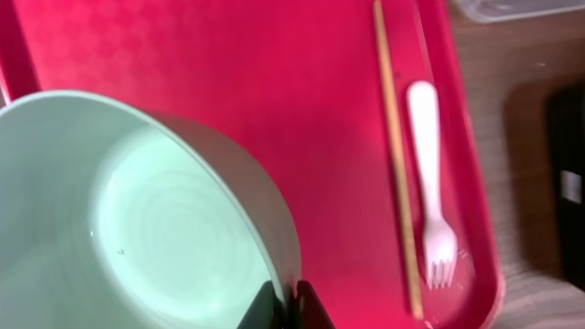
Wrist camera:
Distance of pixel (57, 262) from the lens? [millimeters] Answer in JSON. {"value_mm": 158}
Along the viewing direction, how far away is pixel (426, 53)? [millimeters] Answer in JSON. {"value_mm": 268}
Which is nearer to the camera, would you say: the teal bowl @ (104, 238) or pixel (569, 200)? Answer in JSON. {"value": "teal bowl @ (104, 238)"}
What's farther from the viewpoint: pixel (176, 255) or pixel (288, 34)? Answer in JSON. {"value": "pixel (288, 34)"}
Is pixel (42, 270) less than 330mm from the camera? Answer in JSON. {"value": true}
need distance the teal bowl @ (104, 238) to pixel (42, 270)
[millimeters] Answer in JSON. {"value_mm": 27}
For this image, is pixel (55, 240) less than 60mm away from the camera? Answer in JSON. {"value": false}
